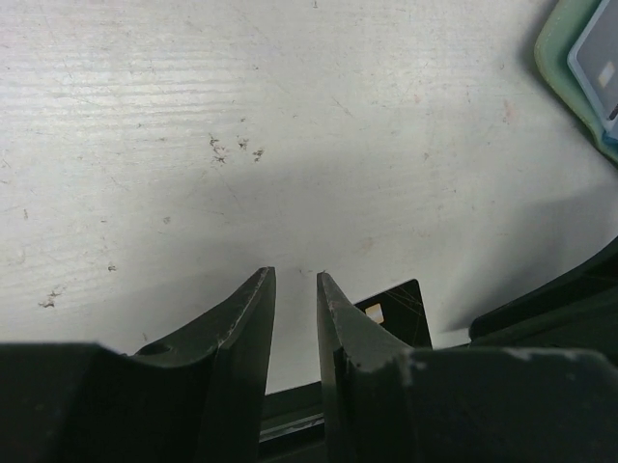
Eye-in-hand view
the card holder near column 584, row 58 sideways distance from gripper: right by 13.2 cm
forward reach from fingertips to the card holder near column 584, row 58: 9.5 cm
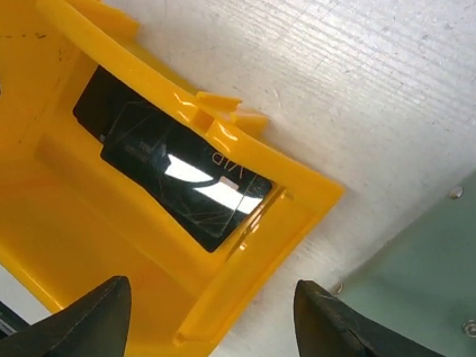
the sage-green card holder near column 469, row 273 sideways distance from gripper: right by 11.6 cm
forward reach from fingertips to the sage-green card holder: 3.2 cm
